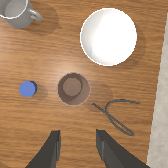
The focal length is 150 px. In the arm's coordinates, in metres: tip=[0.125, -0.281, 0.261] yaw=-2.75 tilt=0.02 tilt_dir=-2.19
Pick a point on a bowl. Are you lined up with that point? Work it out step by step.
Bowl: at (108, 36)
Spot straight below the gripper: (69, 94)
Error right in the image ≈ 0.123 m
Error up in the image ≈ 0.177 m
Image right, in the arm's axes = (cos(yaw), sin(yaw)) = (cos(-2.75), sin(-2.75)) = (-0.924, -0.382)
Image up, in the arm's axes = (-sin(yaw), cos(yaw)) = (0.382, -0.924)
Move = error right × image right + error up × image up = 0.123 × (-0.924, -0.382) + 0.177 × (0.382, -0.924) = (-0.046, -0.211) m
Goal = tip + move = (0.125, -0.281) + (-0.046, -0.211) = (0.079, -0.492) m
Length of the move = √((-0.046)² + (-0.211)²) = 0.216 m
Lined up (within 0.02 m)? 0.216 ≥ 0.02, so no
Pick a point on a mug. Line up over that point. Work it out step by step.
Mug: at (15, 8)
Spot straight below the gripper: (69, 94)
Error right in the image ≈ -0.158 m
Error up in the image ≈ 0.263 m
Image right, in the arm's axes = (cos(yaw), sin(yaw)) = (cos(-2.75), sin(-2.75)) = (-0.924, -0.382)
Image up, in the arm's axes = (-sin(yaw), cos(yaw)) = (0.382, -0.924)
Move = error right × image right + error up × image up = -0.158 × (-0.924, -0.382) + 0.263 × (0.382, -0.924) = (0.246, -0.183) m
Goal = tip + move = (0.125, -0.281) + (0.246, -0.183) = (0.371, -0.464) m
Length of the move = √(0.246² + (-0.183)²) = 0.307 m
Lined up to begin with (within 0.02 m)? 0.307 ≥ 0.02, so no
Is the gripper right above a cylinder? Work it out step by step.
Cylinder: at (28, 88)
Spot straight below the gripper: (69, 94)
Error right in the image ≈ -0.118 m
Error up in the image ≈ 0.023 m
Image right, in the arm's axes = (cos(yaw), sin(yaw)) = (cos(-2.75), sin(-2.75)) = (-0.924, -0.382)
Image up, in the arm's axes = (-sin(yaw), cos(yaw)) = (0.382, -0.924)
Move = error right × image right + error up × image up = -0.118 × (-0.924, -0.382) + 0.023 × (0.382, -0.924) = (0.118, 0.024) m
Goal = tip + move = (0.125, -0.281) + (0.118, 0.024) = (0.243, -0.257) m
Length of the move = √(0.118² + 0.024²) = 0.120 m
Lined up (within 0.02 m)? 0.120 ≥ 0.02, so no
